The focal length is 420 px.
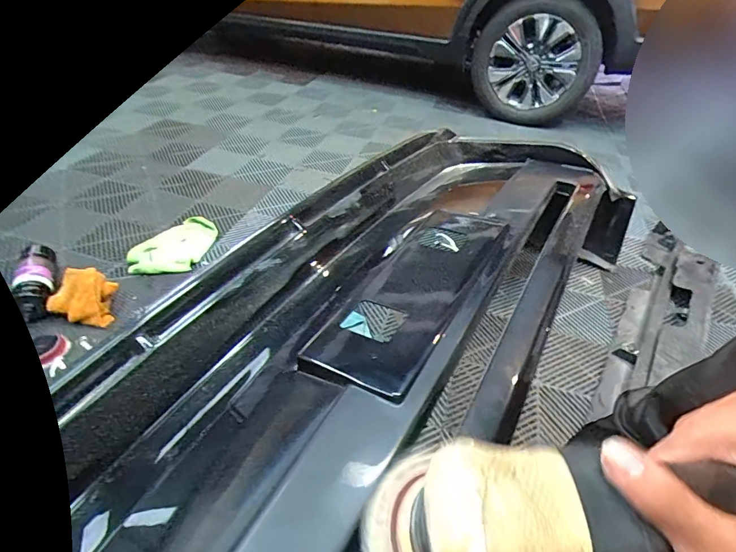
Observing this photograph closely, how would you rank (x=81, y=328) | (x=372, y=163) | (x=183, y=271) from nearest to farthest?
(x=372, y=163) < (x=81, y=328) < (x=183, y=271)

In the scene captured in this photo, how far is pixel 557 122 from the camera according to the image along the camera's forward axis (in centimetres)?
238.5

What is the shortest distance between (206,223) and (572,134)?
71.56 inches

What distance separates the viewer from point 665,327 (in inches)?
44.46

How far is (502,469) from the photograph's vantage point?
0.684 feet

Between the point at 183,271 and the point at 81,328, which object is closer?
the point at 81,328

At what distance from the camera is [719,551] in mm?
185

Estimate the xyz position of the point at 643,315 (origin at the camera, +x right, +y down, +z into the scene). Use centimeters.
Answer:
(77.2, 11.0, 118.7)

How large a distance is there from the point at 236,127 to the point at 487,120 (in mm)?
1288

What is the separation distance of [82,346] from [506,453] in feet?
3.410

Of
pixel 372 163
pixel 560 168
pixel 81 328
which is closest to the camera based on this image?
pixel 372 163

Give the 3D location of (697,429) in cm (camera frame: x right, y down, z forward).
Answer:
(22.8, 10.6, 29.3)

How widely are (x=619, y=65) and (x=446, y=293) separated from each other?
6.362 feet

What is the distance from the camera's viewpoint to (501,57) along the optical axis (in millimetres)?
2077

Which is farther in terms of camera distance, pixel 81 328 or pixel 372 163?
pixel 81 328

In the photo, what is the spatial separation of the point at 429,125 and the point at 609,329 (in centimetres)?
149.1

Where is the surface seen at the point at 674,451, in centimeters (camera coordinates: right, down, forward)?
(21.2, 12.1, 29.3)

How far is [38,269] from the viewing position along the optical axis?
1061mm

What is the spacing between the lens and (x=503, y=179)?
855mm

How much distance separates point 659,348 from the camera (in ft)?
3.481

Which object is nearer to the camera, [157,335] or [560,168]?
[157,335]

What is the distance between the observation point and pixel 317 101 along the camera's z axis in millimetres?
2189

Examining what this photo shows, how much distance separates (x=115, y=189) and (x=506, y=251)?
146.0 centimetres
